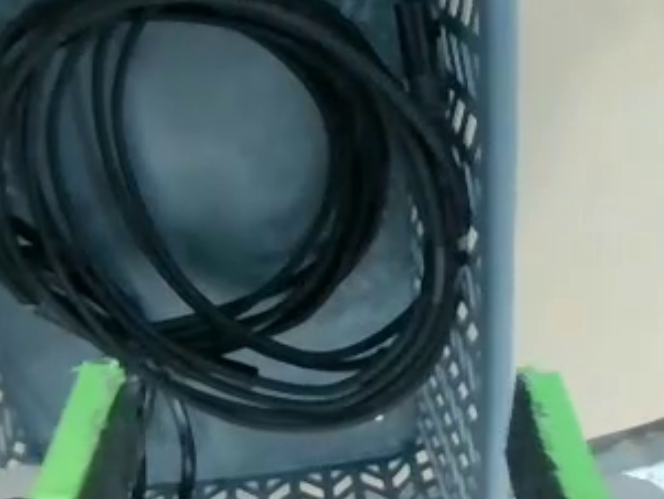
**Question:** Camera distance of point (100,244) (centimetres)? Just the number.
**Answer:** 34.4

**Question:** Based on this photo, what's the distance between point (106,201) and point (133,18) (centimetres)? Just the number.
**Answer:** 8.9

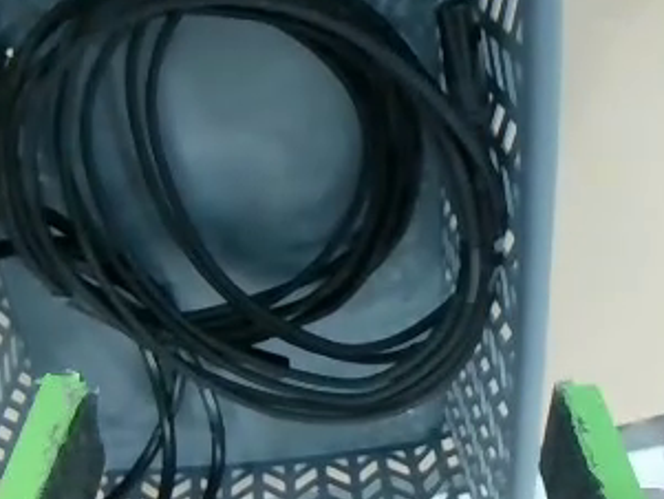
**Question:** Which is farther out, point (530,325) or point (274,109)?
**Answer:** point (274,109)

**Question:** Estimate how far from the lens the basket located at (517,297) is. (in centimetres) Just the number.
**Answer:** 23.7

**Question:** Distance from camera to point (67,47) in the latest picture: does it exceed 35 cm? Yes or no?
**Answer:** No.

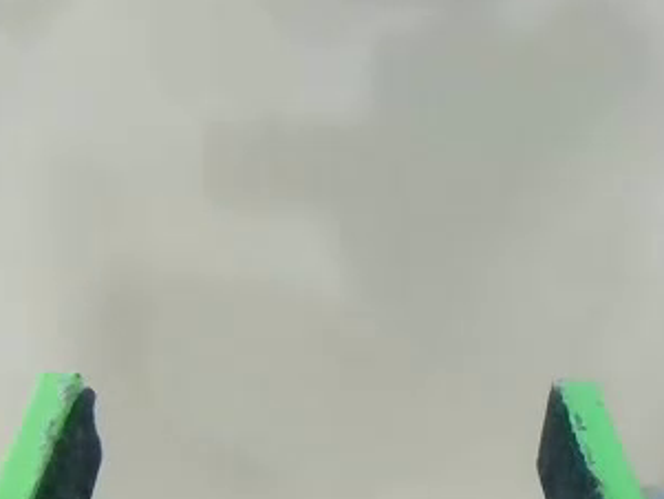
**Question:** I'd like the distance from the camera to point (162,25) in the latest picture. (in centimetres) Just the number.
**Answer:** 31.0

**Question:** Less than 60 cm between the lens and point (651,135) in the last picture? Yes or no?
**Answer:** Yes.

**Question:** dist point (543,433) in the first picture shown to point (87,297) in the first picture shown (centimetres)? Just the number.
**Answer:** 22.3

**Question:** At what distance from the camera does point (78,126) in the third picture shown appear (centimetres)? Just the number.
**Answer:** 32.5

